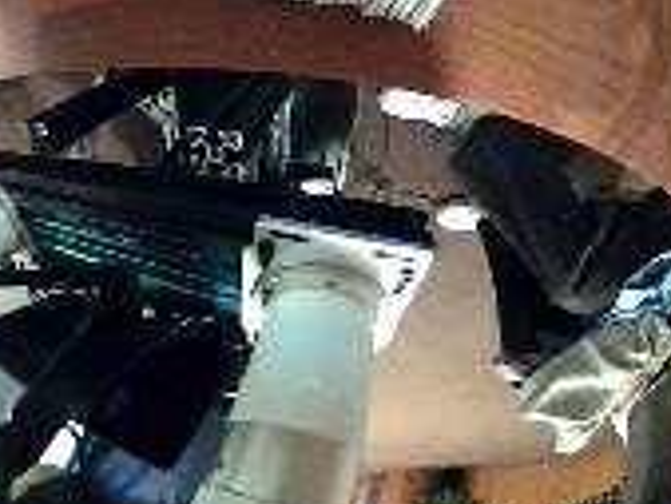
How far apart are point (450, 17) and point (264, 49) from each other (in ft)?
0.22

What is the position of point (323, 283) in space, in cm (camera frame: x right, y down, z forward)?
(-0.8, 2.4, 23.4)

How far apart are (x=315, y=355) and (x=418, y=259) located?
3.80 inches

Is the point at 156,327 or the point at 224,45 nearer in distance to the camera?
the point at 224,45

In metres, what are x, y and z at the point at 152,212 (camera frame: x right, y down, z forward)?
(-0.157, -0.033, 0.226)

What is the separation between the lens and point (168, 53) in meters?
0.09

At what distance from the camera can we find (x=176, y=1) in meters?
0.08

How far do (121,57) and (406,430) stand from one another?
3.13 meters

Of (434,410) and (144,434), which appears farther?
(434,410)

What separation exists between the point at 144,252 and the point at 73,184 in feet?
0.34

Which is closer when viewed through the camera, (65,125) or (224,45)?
(224,45)

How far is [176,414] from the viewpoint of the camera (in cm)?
27.1

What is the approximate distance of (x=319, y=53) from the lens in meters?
0.10

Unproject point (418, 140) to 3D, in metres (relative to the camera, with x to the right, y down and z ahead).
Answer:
(0.262, -0.313, 0.887)

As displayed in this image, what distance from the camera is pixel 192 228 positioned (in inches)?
9.05

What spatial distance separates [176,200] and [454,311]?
1450mm

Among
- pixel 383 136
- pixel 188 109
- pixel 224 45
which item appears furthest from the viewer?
pixel 383 136

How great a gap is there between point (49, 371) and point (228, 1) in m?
0.33

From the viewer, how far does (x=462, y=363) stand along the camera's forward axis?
1.77 metres

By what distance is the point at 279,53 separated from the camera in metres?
0.09

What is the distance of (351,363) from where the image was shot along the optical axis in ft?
0.67

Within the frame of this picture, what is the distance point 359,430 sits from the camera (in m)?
0.18

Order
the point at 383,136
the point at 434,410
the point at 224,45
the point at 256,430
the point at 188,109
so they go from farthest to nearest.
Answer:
1. the point at 434,410
2. the point at 383,136
3. the point at 188,109
4. the point at 256,430
5. the point at 224,45
